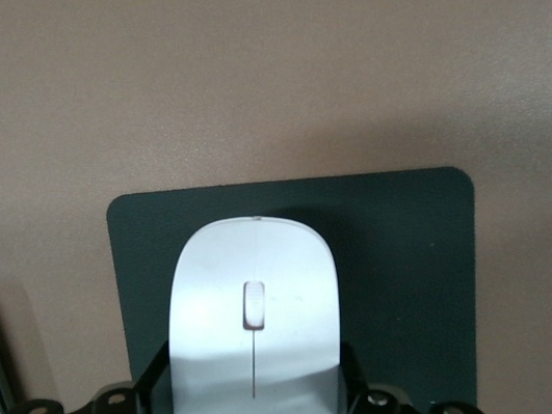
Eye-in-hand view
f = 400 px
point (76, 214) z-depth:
190 mm
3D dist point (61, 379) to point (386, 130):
198 mm
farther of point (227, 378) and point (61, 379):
point (61, 379)
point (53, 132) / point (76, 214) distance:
39 mm
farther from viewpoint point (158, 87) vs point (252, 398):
point (158, 87)
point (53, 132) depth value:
186 mm
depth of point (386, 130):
171 mm
